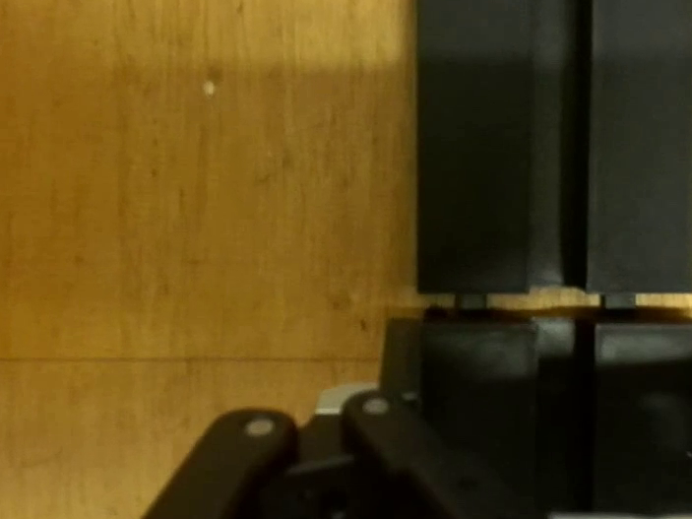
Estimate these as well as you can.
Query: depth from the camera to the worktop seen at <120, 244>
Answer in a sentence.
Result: The camera sees the worktop seen at <120, 244> at a depth of 18 centimeters.
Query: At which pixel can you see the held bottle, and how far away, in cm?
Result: This photo doesn't show any held bottle.
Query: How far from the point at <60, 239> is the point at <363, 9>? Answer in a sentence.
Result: From the point at <363, 9> to the point at <60, 239> it is 9 centimeters.
